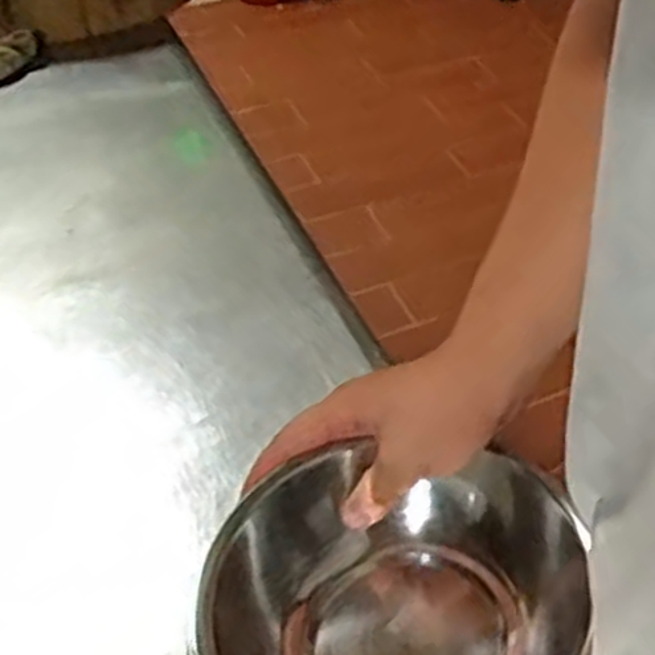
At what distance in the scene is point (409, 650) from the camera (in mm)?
474

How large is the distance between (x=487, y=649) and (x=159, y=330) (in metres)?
0.39

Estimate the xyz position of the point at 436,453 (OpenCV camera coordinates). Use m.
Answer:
(0.056, 0.063, 0.481)

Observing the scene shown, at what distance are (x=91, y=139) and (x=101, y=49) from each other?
0.919 feet

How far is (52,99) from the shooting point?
1.09 meters

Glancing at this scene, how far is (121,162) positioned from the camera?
96.9cm

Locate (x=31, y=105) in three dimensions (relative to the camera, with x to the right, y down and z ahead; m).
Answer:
(-0.330, -0.253, 1.090)

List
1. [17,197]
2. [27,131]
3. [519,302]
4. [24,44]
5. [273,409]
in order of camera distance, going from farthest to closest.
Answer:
1. [24,44]
2. [27,131]
3. [17,197]
4. [273,409]
5. [519,302]

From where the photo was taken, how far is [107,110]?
1057mm

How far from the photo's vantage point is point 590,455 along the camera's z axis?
0.38 meters

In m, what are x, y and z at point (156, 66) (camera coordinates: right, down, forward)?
(-0.204, -0.316, 1.141)

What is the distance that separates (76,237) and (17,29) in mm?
431

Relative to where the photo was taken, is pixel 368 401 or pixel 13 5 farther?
pixel 13 5

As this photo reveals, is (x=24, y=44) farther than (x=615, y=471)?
Yes

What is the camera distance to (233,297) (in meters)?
0.78

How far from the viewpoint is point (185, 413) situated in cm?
69.5

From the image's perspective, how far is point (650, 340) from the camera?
0.985 ft

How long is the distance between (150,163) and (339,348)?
0.35m

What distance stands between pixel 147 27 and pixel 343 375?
740 millimetres

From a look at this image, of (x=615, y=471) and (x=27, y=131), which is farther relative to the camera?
(x=27, y=131)

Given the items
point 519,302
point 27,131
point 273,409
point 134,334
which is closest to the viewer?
point 519,302

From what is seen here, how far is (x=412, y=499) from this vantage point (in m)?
0.50

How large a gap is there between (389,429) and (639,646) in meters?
0.21
